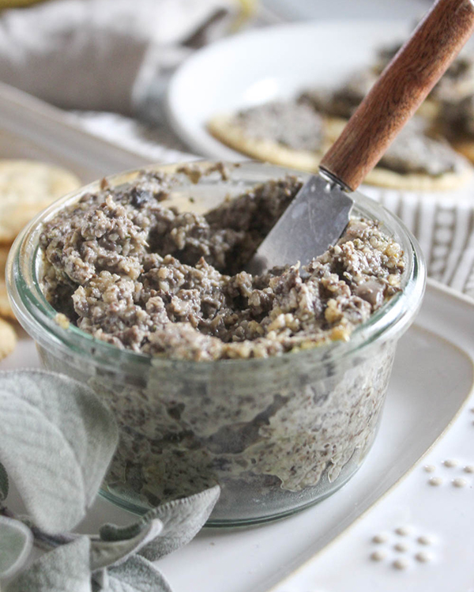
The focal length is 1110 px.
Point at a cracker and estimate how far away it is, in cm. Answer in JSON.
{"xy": [314, 158], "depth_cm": 45.2}
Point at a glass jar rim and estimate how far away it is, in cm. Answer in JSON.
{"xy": [137, 360], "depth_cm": 25.1}
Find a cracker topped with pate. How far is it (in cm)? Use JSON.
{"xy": [275, 133], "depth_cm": 46.9}
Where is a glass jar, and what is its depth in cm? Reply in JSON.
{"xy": [228, 399], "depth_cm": 25.1}
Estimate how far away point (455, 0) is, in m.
0.27
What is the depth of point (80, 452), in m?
0.25
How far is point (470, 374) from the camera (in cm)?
31.2
